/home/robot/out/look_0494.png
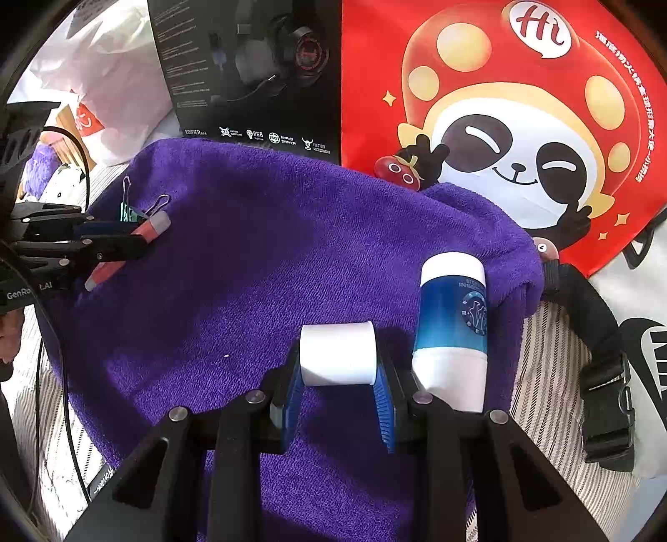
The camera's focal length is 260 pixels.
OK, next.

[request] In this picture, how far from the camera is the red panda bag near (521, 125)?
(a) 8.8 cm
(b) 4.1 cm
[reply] (a) 8.8 cm
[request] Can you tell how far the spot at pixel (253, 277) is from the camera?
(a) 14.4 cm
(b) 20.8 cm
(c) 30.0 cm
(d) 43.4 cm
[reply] (a) 14.4 cm
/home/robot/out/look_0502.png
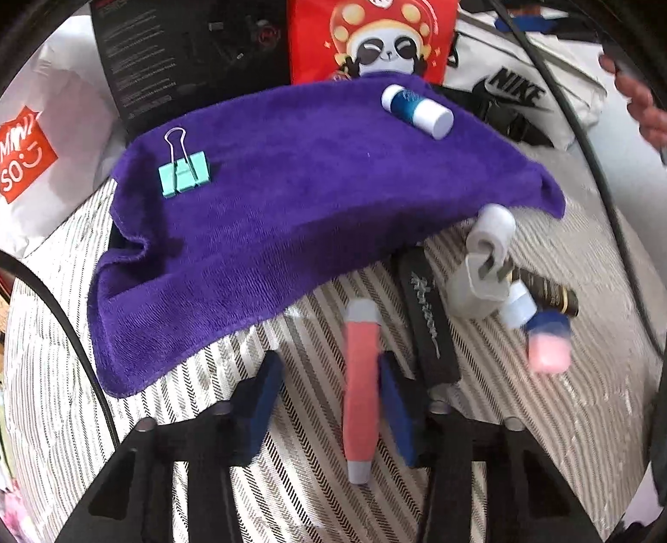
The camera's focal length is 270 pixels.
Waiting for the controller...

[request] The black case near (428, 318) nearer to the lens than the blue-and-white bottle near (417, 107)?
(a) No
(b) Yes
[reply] (b) Yes
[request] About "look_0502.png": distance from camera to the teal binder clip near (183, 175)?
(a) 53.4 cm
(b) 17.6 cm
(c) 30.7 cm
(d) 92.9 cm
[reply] (b) 17.6 cm
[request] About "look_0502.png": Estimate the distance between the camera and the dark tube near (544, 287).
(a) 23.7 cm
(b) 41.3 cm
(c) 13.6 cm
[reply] (c) 13.6 cm
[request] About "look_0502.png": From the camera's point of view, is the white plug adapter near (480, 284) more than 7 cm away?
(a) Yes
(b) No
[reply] (a) Yes
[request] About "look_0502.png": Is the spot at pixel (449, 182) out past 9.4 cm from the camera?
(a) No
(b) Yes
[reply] (b) Yes
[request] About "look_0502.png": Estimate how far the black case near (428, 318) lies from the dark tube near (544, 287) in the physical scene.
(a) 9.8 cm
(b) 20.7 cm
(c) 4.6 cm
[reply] (a) 9.8 cm
